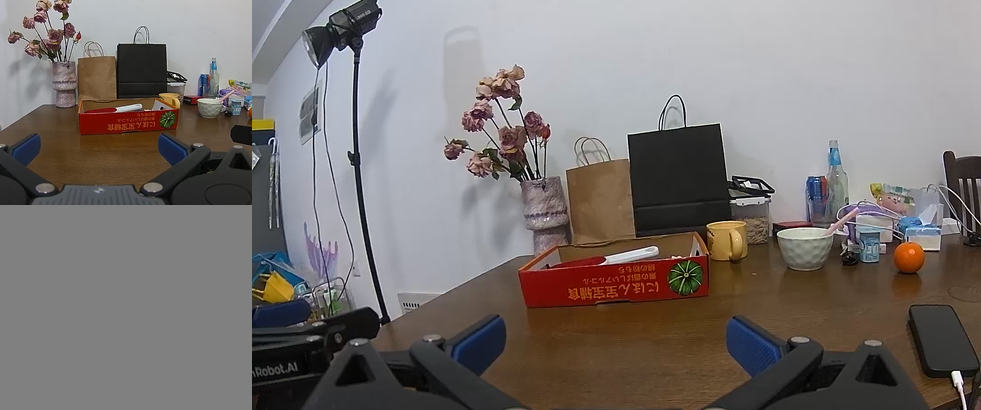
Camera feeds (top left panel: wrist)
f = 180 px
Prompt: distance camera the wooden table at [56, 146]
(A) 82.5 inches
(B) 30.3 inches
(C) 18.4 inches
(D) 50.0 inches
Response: C

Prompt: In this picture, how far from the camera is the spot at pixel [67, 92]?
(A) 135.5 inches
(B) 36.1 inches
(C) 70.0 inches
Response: B

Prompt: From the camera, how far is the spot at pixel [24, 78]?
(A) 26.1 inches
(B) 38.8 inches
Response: B

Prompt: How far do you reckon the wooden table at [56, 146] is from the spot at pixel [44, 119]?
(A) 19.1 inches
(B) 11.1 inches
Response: B

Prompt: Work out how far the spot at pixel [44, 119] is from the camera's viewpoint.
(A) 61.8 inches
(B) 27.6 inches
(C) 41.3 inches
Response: B

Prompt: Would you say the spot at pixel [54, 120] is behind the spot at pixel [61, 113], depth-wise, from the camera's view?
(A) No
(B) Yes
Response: A

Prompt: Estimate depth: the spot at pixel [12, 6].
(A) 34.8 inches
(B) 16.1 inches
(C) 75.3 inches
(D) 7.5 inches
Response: A

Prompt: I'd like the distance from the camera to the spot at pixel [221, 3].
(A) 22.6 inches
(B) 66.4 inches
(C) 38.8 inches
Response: C

